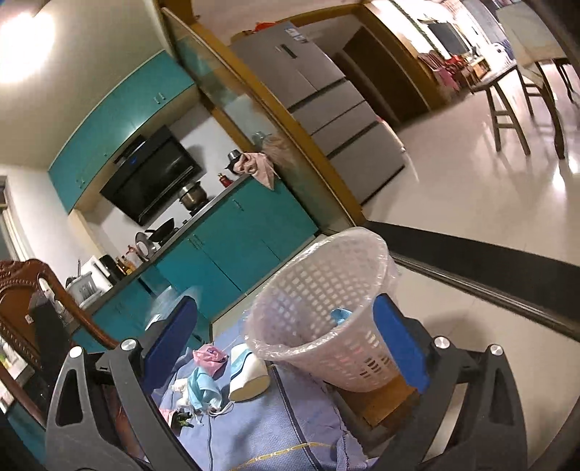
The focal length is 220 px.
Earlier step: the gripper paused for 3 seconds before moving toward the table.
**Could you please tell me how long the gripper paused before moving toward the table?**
The gripper paused for 3 seconds.

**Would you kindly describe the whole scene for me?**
The tilted view shows a kitchen with teal cabinets, a counter holding cookware, and a large grey refrigerator. In front, a white perforated basket sits beside a few small cloth-like items on a blue cloth. Dark gripper jaws with blue inner pads reach in from the bottom, and chairs stand on a pale floor at the upper right.

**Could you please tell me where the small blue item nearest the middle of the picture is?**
Inside the white basket

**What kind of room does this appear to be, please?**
It appears to be a home kitchen with an adjoining area that has chairs.

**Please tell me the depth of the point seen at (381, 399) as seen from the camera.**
0.32 metres

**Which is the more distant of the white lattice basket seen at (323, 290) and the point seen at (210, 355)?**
The white lattice basket

